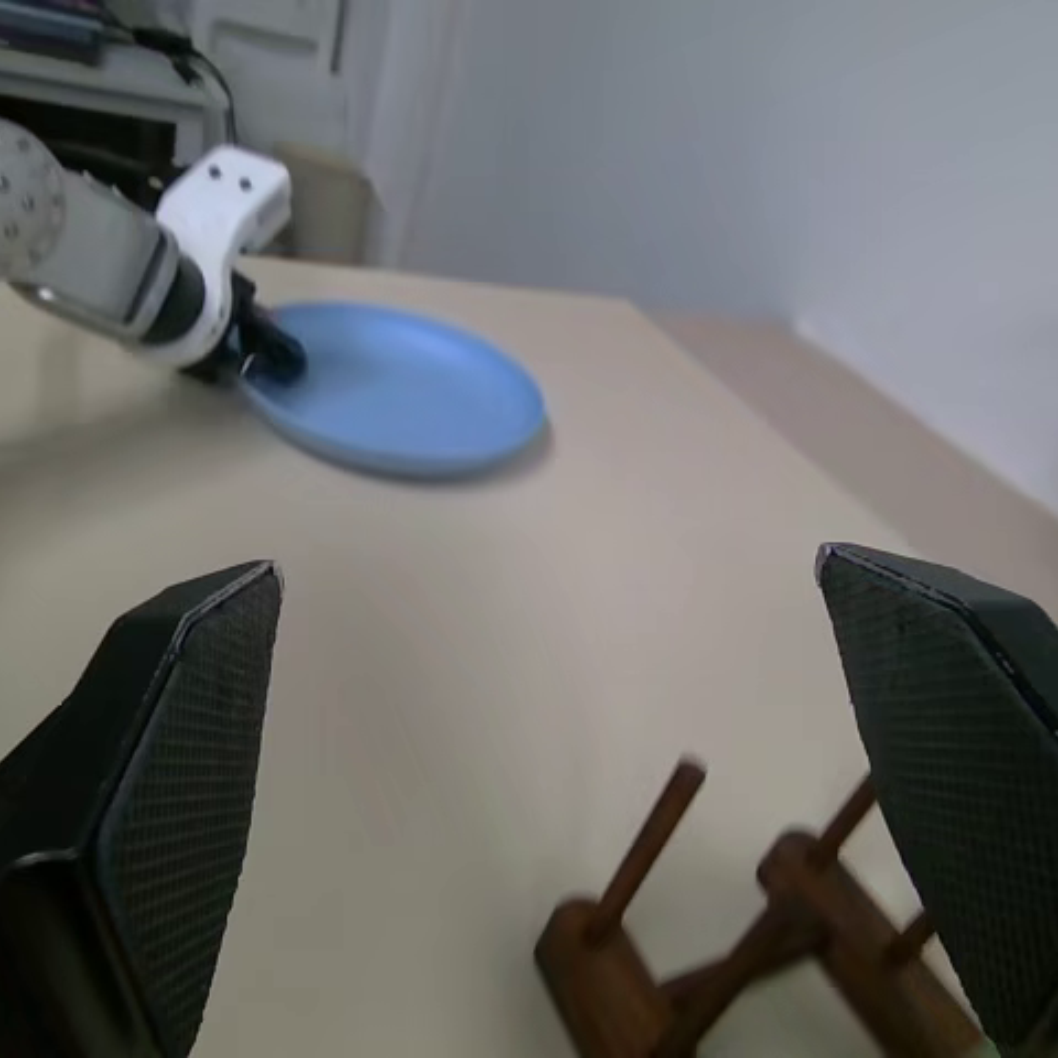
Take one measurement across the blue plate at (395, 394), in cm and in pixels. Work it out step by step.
Real size: about 14.4 cm
Opposite edges: (307, 372), (538, 430)
Size in the image = sqrt((538 - 307)^2 + (430 - 372)^2) = 238 px
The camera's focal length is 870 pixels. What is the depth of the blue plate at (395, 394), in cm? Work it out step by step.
Distance from the camera = focal length * real size / size in the image = 870 * 14.4 / 238 = 52.6 cm
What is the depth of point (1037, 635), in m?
0.072
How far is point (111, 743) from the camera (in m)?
0.063
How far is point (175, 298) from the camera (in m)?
0.406
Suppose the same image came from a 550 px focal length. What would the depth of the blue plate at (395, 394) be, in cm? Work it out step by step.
Distance from the camera = focal length * real size / size in the image = 550 * 14.4 / 238 = 33.3 cm
